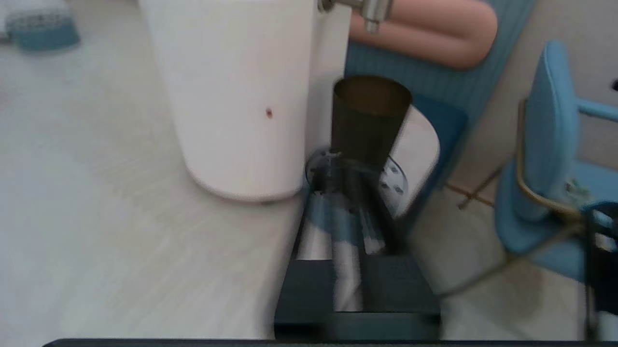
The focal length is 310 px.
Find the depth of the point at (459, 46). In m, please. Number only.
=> 1.070
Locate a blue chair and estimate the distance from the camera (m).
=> (545, 145), 0.658 meters
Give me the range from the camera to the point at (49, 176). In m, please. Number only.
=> 0.417
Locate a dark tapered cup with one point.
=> (369, 121)
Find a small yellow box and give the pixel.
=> not visible
